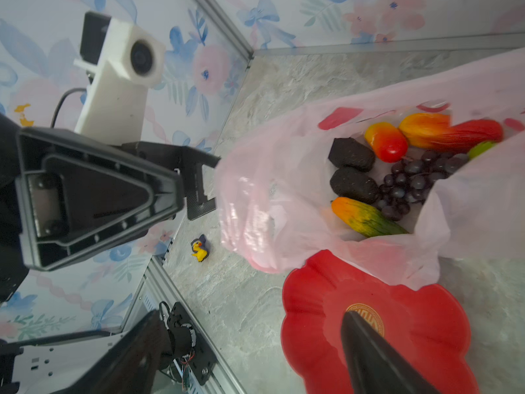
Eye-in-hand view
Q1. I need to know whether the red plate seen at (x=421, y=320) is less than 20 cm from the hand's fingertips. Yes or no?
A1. no

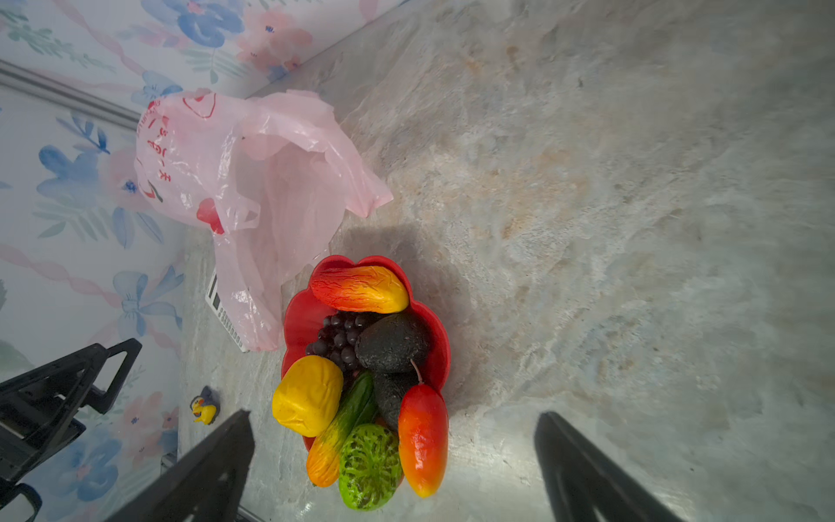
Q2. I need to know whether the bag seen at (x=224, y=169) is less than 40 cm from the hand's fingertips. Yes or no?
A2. yes

